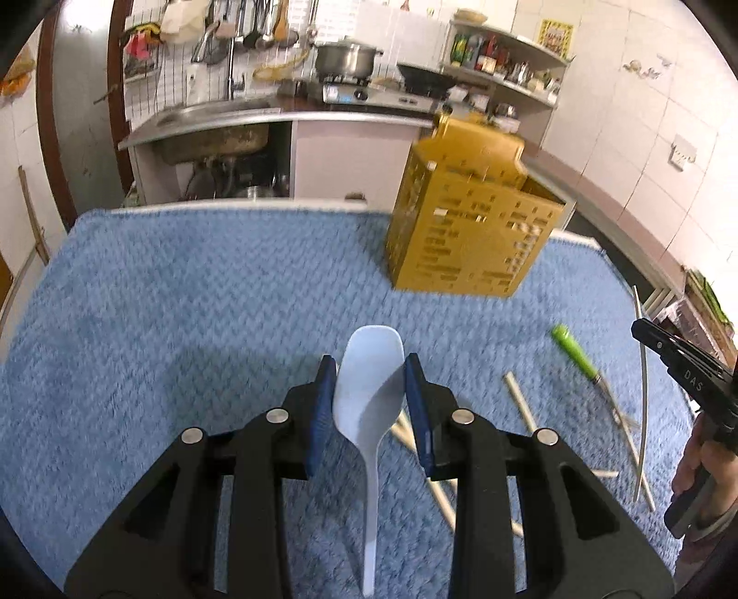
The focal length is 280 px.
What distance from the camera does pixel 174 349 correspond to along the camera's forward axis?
196mm

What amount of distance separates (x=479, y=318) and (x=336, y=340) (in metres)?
0.151

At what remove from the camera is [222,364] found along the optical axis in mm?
198

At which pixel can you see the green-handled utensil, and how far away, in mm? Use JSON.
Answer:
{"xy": [574, 352], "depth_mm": 263}

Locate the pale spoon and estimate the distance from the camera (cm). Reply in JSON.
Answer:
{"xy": [366, 382], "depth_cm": 12.0}

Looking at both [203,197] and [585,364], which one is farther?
[203,197]

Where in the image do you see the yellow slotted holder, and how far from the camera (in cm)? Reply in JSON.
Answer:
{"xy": [465, 231], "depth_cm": 24.1}

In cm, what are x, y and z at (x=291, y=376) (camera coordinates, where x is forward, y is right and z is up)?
(20.6, -5.9, -6.3)

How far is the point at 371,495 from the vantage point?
102 mm

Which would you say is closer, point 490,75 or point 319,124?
point 319,124

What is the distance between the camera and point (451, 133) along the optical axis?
0.241 metres

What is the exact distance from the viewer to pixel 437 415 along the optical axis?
0.252 feet

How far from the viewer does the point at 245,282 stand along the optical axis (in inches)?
10.26

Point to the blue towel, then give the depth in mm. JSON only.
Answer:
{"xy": [161, 323], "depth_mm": 208}

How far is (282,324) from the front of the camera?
0.237 m

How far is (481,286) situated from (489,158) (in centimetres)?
14.2

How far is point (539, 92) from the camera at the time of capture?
3.625 ft

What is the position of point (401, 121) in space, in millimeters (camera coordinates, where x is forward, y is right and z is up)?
(945, 124, 658)

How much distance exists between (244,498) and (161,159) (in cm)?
121.9

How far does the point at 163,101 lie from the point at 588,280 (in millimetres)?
1725

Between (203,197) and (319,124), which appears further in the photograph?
(203,197)
